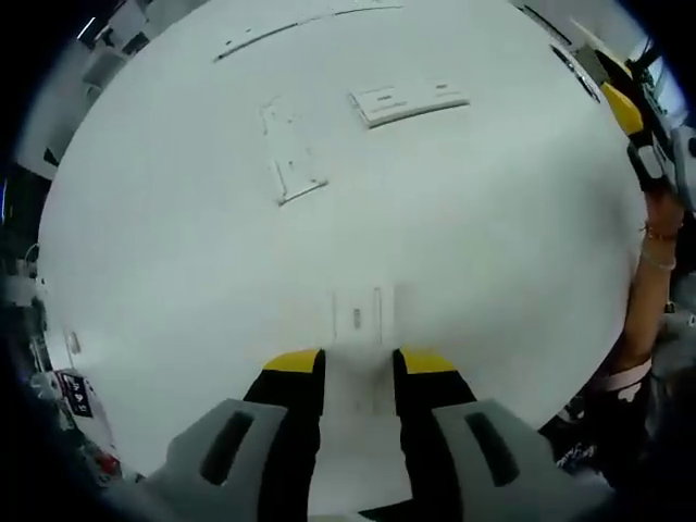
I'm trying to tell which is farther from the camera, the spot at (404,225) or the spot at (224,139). the spot at (224,139)
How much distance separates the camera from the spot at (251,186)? 177 millimeters
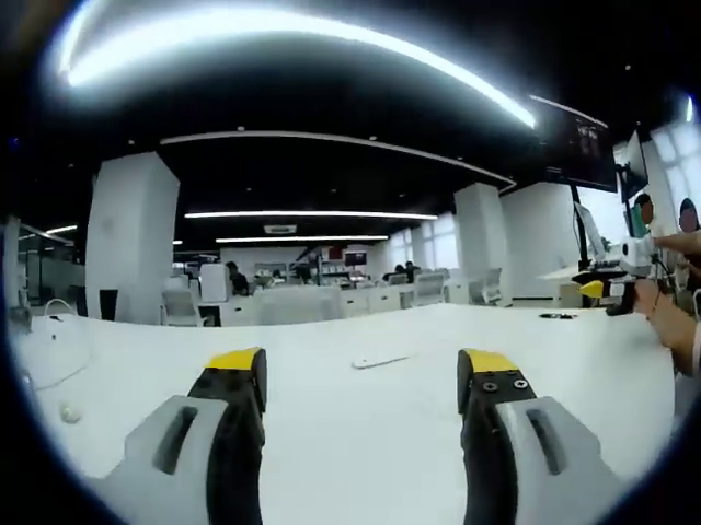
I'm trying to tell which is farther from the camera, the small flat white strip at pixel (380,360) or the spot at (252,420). the small flat white strip at pixel (380,360)
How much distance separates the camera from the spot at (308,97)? 2273 millimeters
